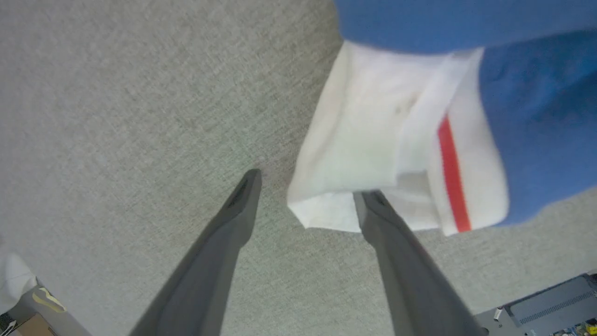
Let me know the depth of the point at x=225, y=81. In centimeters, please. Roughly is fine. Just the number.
9
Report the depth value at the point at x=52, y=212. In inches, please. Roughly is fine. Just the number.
6
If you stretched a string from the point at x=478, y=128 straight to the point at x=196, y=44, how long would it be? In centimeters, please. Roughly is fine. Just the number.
11
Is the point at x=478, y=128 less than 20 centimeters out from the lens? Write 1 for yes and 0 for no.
1
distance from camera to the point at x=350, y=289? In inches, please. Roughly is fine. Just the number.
5
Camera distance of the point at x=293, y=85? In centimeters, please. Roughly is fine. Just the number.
9
